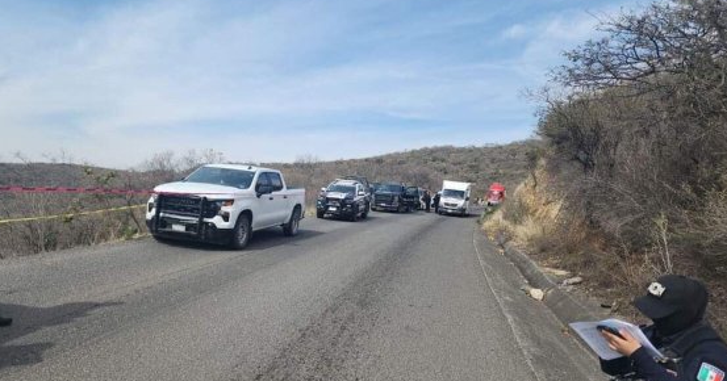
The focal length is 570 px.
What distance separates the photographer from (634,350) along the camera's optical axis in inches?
118

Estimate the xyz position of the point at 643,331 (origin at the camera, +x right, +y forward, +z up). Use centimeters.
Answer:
(161, 334, -81)

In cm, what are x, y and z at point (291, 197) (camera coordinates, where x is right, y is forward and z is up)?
(-205, 1620, -20)

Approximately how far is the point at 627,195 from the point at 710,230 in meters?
2.60

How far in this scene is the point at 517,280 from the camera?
41.6 feet

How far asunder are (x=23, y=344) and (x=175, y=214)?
273 inches

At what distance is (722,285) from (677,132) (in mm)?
2883

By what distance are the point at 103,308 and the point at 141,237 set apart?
6.88m

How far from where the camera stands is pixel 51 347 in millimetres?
5405

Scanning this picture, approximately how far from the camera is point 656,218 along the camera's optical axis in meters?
8.38

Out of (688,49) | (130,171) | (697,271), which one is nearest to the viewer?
(697,271)

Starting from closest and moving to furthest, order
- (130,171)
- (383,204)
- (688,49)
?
(688,49), (130,171), (383,204)

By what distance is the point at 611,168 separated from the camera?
12.7 metres

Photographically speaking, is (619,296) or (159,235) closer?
(619,296)

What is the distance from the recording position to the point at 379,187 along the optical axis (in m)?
38.8

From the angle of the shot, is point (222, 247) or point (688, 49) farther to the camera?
point (222, 247)

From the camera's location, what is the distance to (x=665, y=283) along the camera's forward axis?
3.04 metres

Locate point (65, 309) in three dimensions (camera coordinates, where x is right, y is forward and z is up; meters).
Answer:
(-3.53, 6.73, -1.41)

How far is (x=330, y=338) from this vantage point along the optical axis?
657cm

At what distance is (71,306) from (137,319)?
3.23 feet

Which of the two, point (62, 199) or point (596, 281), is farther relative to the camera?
point (62, 199)

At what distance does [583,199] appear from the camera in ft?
43.6

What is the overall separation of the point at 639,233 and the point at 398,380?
5784mm
